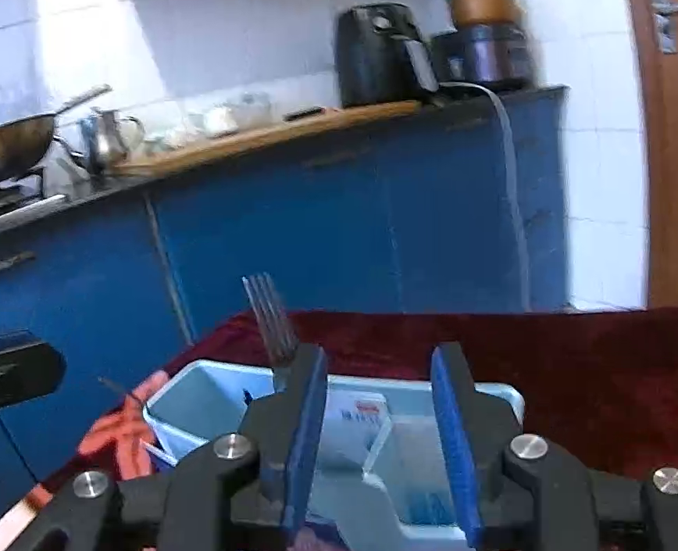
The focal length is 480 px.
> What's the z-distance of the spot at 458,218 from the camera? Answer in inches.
Around 44.6 inches.
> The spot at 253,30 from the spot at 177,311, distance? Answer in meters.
Around 0.886 meters.
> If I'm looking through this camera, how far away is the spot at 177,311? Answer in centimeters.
Around 77.7 centimeters.
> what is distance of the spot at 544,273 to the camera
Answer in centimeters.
Around 142.7 centimeters.
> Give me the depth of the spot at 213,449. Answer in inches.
Around 3.2 inches.
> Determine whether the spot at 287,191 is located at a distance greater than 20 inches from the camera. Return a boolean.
True
